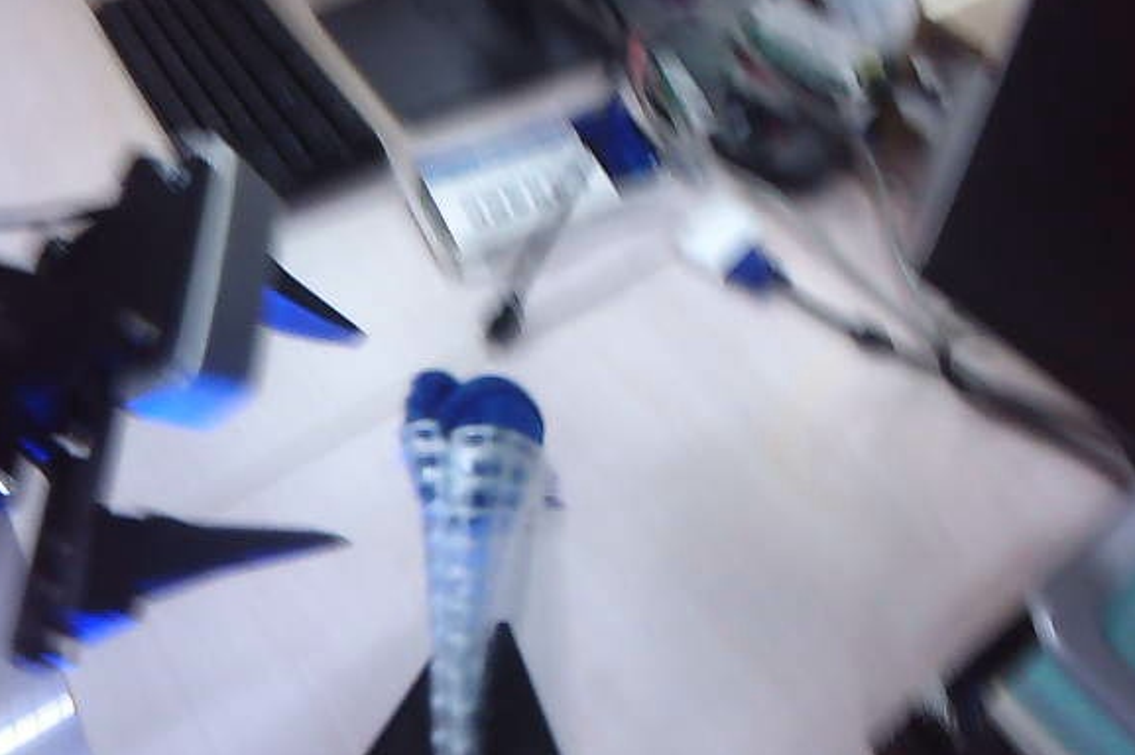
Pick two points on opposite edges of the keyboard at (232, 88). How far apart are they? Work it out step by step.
Actual span ≈ 13.9 cm
Edge pixels: (173, 139), (293, 38)
Span in the image = √((293 - 173)² + (139 - 38)²) = 157 px
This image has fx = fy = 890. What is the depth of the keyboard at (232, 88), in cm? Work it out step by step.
Depth = focal length · actual span / span in the image = 890 · 13.9 / 157 = 78.8 cm
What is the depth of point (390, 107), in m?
0.781
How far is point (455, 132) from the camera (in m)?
0.771
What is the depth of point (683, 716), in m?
0.463
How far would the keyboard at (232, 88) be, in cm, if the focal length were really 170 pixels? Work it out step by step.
Depth = focal length · actual span / span in the image = 170 · 13.9 / 157 = 15.1 cm
